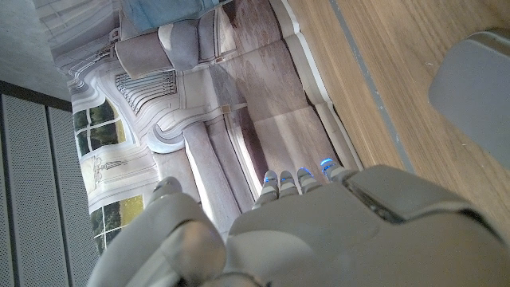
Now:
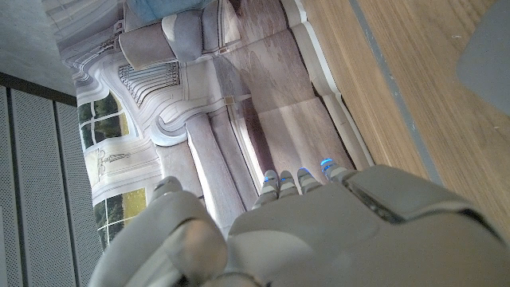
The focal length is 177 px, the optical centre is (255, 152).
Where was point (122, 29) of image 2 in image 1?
[118, 37]
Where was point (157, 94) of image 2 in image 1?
[154, 103]
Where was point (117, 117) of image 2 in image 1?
[113, 124]
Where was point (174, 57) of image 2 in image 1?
[170, 66]
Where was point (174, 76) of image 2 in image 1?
[171, 84]
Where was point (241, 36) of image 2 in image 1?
[237, 46]
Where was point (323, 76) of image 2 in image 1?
[315, 85]
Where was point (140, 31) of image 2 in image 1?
[137, 40]
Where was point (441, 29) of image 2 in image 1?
[417, 56]
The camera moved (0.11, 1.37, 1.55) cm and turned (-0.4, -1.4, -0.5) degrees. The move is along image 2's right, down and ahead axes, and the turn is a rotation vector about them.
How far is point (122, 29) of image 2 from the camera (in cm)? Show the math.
In image 1: (118, 37)
Lens distortion: small, but non-square pixels can throw off triangulation
Depth ≈ 63.2 cm
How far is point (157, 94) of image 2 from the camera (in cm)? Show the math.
In image 1: (154, 103)
Lens distortion: small
Corrected for the turn = (154, 103) rotated by (0.4, 1.4, 0.5) degrees = (160, 101)
Parallax in y = 101 - 94 = 7 px, too small to triangulate
Depth ≈ 48.9 cm
